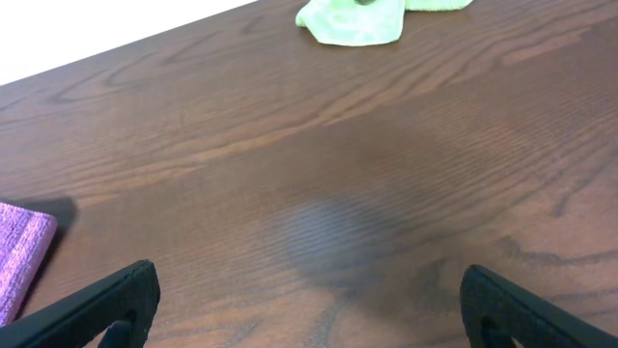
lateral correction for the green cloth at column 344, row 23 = right
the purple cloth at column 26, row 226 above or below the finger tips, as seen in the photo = above
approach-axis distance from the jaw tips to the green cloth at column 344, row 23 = 41.9 cm
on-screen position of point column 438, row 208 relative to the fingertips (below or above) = above
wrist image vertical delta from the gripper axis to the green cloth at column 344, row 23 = up 8.0 cm
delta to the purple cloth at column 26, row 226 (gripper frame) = left 28.7 cm, then down 11.1 cm, then forward 19.2 cm
